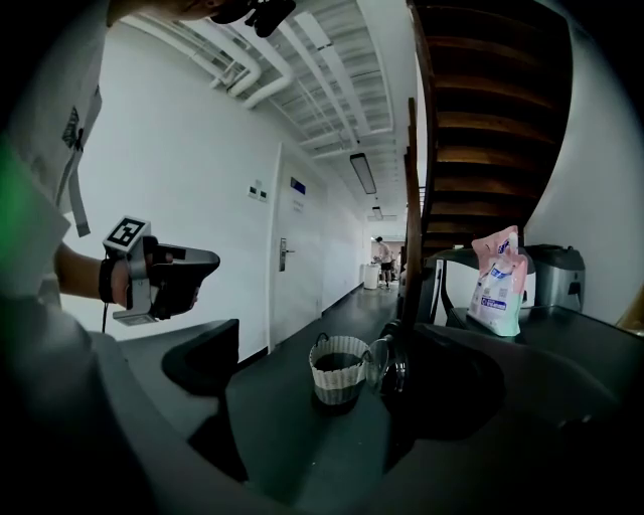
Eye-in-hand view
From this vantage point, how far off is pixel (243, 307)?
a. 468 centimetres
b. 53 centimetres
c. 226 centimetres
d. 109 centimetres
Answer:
d
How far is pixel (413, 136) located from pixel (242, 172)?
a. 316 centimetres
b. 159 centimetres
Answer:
b
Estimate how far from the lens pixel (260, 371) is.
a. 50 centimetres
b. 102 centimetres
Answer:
b
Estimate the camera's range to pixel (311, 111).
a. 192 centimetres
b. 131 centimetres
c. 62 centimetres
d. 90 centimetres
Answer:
b
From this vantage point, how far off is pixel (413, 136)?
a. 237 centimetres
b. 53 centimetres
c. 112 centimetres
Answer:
c
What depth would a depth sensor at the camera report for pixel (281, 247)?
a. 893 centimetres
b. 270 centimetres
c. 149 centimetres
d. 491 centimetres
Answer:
c
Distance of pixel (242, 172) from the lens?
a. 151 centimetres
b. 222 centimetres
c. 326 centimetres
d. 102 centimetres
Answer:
d
